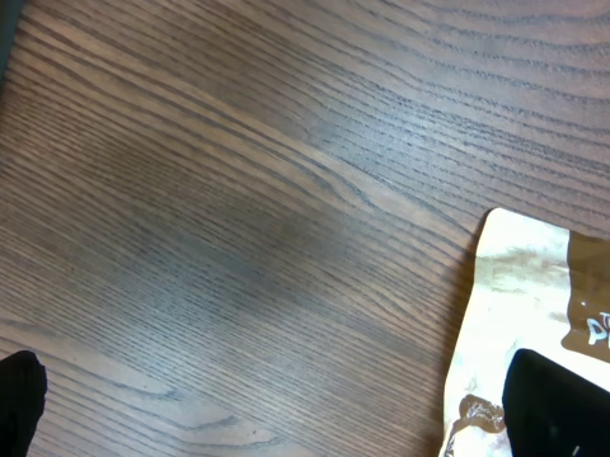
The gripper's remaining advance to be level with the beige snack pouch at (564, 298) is 112 millimetres.
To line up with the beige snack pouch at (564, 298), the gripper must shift right.
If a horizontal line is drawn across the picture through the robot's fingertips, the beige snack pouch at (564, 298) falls above it.
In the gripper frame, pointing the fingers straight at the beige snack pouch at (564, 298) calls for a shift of 165 millimetres right and 59 millimetres down.
